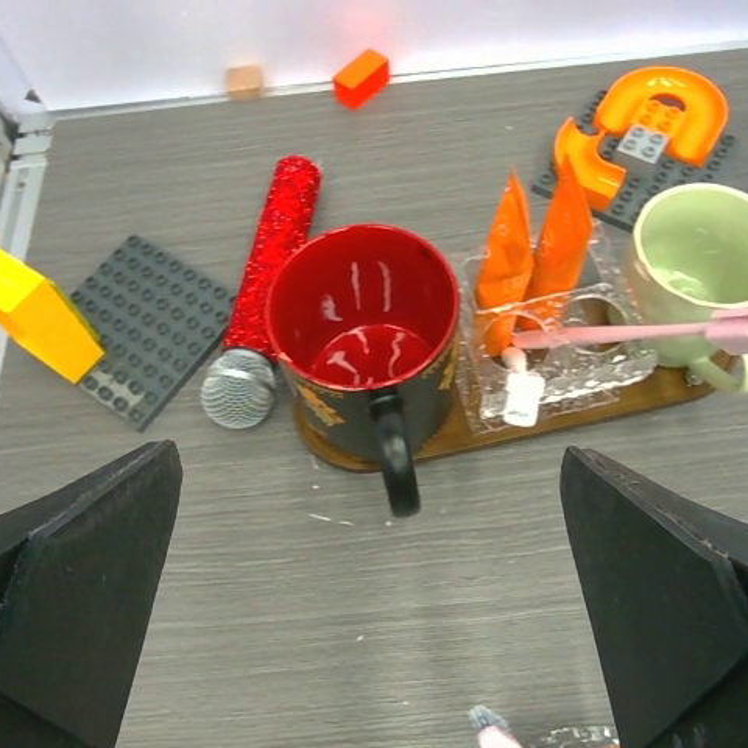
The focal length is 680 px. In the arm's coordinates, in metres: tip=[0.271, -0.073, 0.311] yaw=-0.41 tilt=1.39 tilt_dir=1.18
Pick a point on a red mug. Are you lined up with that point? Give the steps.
Red mug: at (363, 289)
Where the gripper would land if lowered vertically: (405, 646)
Error right in the picture ≈ -0.020 m
Error up in the picture ≈ 0.197 m
Picture right, in the arm's axes = (cos(yaw), sin(yaw)) = (cos(-0.41), sin(-0.41)) = (0.917, -0.399)
Picture up, in the arm's axes = (-sin(yaw), cos(yaw)) = (0.399, 0.917)
Move = error right * picture right + error up * picture up = -0.020 * (0.917, -0.399) + 0.197 * (0.399, 0.917) = (0.060, 0.189) m
Goal = tip + move = (0.271, -0.073) + (0.060, 0.189) = (0.331, 0.116) m
Distance to move = sqrt(0.060^2 + 0.189^2) = 0.198 m
Lined up (within 0.02 m)? 0.198 >= 0.02, so no
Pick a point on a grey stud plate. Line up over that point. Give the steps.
Grey stud plate: at (153, 304)
Where the gripper would land if lowered vertically: (405, 646)
Error right in the picture ≈ -0.191 m
Error up in the picture ≈ 0.247 m
Picture right, in the arm's axes = (cos(yaw), sin(yaw)) = (cos(-0.41), sin(-0.41)) = (0.917, -0.399)
Picture up, in the arm's axes = (-sin(yaw), cos(yaw)) = (0.399, 0.917)
Move = error right * picture right + error up * picture up = -0.191 * (0.917, -0.399) + 0.247 * (0.399, 0.917) = (-0.077, 0.303) m
Goal = tip + move = (0.271, -0.073) + (-0.077, 0.303) = (0.194, 0.230) m
Distance to move = sqrt((-0.077)^2 + 0.303^2) = 0.313 m
Lined up before the move (within 0.02 m)? 0.313 >= 0.02, so no
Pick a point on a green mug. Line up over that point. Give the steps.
Green mug: at (708, 261)
Where the gripper would land if lowered vertically: (405, 646)
Error right in the picture ≈ 0.205 m
Error up in the picture ≈ 0.225 m
Picture right, in the arm's axes = (cos(yaw), sin(yaw)) = (cos(-0.41), sin(-0.41)) = (0.917, -0.399)
Picture up, in the arm's axes = (-sin(yaw), cos(yaw)) = (0.399, 0.917)
Move = error right * picture right + error up * picture up = 0.205 * (0.917, -0.399) + 0.225 * (0.399, 0.917) = (0.278, 0.125) m
Goal = tip + move = (0.271, -0.073) + (0.278, 0.125) = (0.549, 0.052) m
Distance to move = sqrt(0.278^2 + 0.125^2) = 0.305 m
Lined up before the move (within 0.02 m)? 0.305 >= 0.02, so no
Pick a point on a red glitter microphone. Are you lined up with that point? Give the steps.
Red glitter microphone: at (240, 374)
Where the gripper would land if lowered vertically: (405, 646)
Error right in the picture ≈ -0.104 m
Error up in the picture ≈ 0.161 m
Picture right, in the arm's axes = (cos(yaw), sin(yaw)) = (cos(-0.41), sin(-0.41)) = (0.917, -0.399)
Picture up, in the arm's axes = (-sin(yaw), cos(yaw)) = (0.399, 0.917)
Move = error right * picture right + error up * picture up = -0.104 * (0.917, -0.399) + 0.161 * (0.399, 0.917) = (-0.031, 0.189) m
Goal = tip + move = (0.271, -0.073) + (-0.031, 0.189) = (0.240, 0.116) m
Distance to move = sqrt((-0.031)^2 + 0.189^2) = 0.192 m
Lined up (within 0.02 m)? 0.192 >= 0.02, so no
